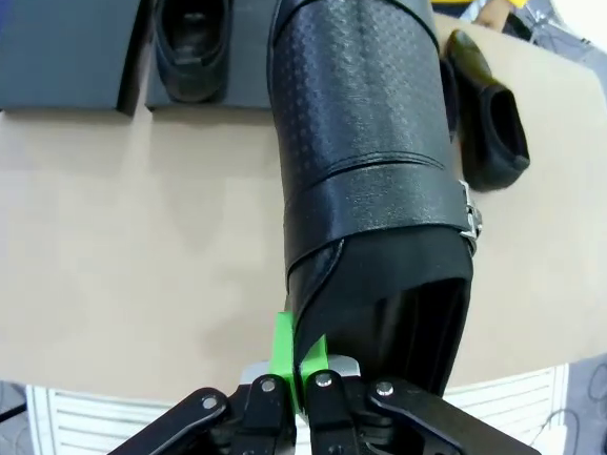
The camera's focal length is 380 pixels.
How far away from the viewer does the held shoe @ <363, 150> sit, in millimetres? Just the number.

113

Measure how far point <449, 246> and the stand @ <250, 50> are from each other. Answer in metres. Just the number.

0.380

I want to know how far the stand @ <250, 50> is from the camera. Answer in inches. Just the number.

16.1

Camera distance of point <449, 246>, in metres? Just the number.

0.111

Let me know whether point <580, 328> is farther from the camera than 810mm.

nope

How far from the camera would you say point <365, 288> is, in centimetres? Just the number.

10.7

